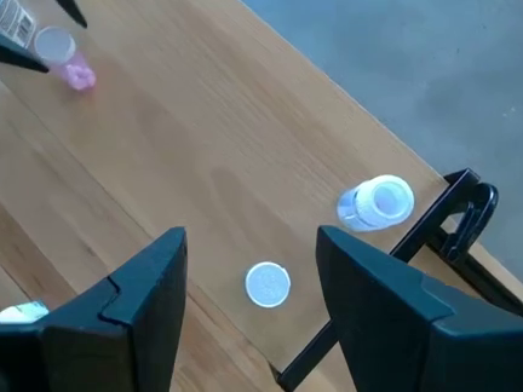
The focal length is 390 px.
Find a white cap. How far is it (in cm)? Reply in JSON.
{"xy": [268, 281], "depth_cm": 23.7}
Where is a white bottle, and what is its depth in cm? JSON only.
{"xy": [375, 206], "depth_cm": 24.8}
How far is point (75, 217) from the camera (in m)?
0.45
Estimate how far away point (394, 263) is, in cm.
8.1
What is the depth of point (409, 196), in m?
0.24
